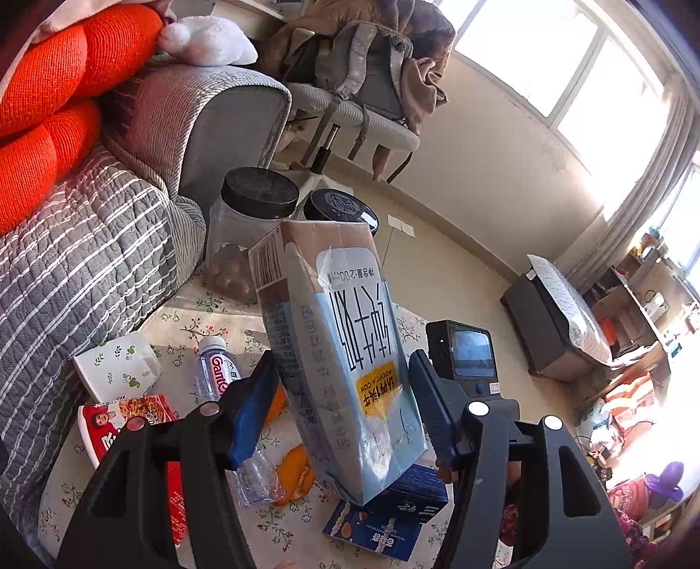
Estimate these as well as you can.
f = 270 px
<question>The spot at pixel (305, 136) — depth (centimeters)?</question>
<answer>149.7 cm.</answer>
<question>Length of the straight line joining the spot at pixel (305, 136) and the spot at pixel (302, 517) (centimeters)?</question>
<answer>177.8 cm.</answer>
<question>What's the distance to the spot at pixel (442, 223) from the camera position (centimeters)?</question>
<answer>165.8 cm.</answer>
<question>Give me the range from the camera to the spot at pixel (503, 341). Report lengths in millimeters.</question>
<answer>1122 mm.</answer>
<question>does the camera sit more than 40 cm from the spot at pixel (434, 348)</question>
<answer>No.</answer>
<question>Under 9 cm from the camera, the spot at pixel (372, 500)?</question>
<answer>No.</answer>
